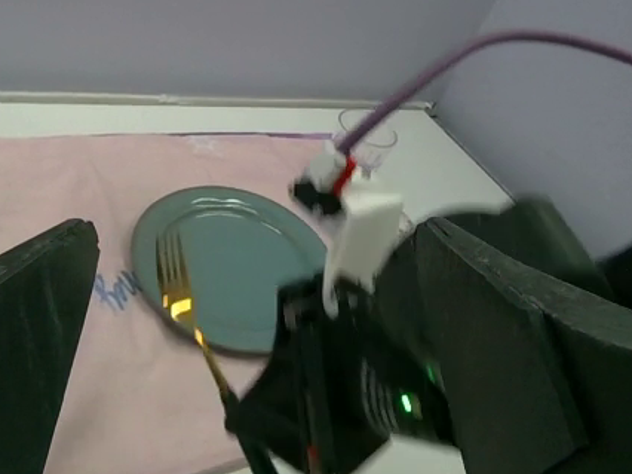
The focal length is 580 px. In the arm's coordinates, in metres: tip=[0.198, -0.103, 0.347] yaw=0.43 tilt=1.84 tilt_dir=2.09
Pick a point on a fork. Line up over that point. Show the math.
Fork: pixel (189, 321)
Going straight down, the gripper lands: below the picture
Offset right in the picture ~ 0.025 m
Offset up in the picture ~ 0.239 m
Picture right, in the arm's axes = (cos(yaw), sin(yaw)) = (cos(0.43), sin(0.43)) = (0.909, 0.417)
Picture up, in the arm's axes = (-sin(yaw), cos(yaw)) = (-0.417, 0.909)
Move = offset right * picture right + offset up * picture up = 0.025 * (0.909, 0.417) + 0.239 * (-0.417, 0.909) = (-0.077, 0.228) m
Target = tip + move = (0.198, -0.103) + (-0.077, 0.228) = (0.121, 0.125) m
Distance to move = sqrt((-0.077)**2 + 0.228**2) = 0.241 m
Lined up to begin with (within 0.02 m)? 0.241 >= 0.02, so no
